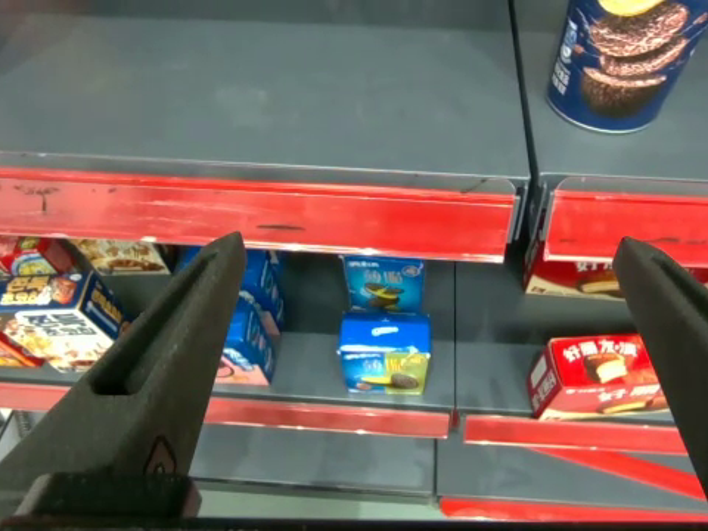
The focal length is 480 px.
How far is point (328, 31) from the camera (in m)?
0.342
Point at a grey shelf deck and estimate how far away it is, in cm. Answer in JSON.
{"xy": [357, 90], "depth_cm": 30.9}
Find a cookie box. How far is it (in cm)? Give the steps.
Location: (382, 339)
Opposite edges: (338, 352), (429, 355)
Span in pixels = √((429 − 338)² + (355 − 352)²) = 91 px
Physical span ≈ 9.7 cm
Distance from the camera = focal length × physical span ÷ span in pixels = 480 × 9.7 ÷ 91 = 51.2 cm
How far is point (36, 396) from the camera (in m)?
0.609
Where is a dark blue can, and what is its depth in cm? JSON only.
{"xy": [629, 37], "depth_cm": 25.9}
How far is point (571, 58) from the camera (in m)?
0.282
